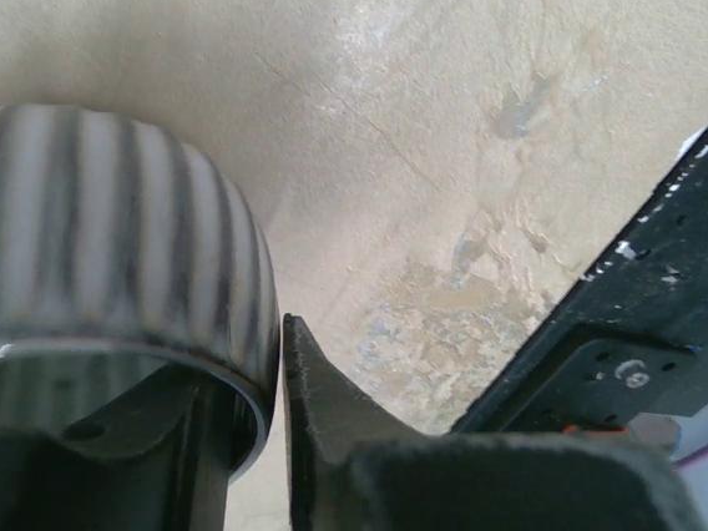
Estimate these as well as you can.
Prompt: Is the grey ribbed cup further left than the gripper is?
Response: Yes.

